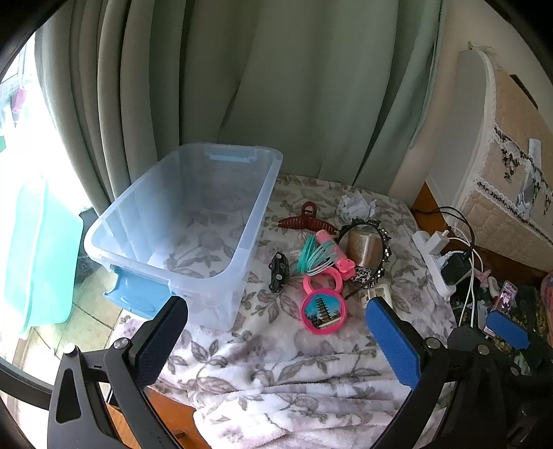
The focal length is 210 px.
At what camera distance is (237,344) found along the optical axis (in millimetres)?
272

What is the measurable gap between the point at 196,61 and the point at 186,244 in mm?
415

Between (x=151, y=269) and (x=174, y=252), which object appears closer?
(x=151, y=269)

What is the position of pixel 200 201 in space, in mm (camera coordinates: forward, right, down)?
(480, -179, -85)

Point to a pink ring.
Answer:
[322, 282]

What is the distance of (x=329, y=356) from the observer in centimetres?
25.8

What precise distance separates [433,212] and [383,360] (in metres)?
0.41

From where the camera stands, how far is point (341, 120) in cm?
44.9

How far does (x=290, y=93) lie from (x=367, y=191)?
0.37 metres

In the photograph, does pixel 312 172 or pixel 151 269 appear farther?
pixel 312 172

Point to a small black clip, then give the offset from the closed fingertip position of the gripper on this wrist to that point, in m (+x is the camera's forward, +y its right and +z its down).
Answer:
(278,272), offset (0.212, 0.004, 0.023)

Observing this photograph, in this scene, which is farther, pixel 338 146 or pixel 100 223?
pixel 338 146

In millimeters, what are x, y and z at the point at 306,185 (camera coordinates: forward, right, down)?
(589, 86, -145)

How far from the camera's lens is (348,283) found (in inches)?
14.50

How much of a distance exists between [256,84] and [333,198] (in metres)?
0.36

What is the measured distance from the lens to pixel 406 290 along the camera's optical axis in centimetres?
36.2

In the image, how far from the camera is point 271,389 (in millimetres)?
220

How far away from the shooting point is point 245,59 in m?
0.36

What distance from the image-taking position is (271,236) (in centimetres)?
44.0

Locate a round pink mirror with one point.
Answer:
(323, 312)

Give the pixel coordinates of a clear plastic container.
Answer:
(194, 221)
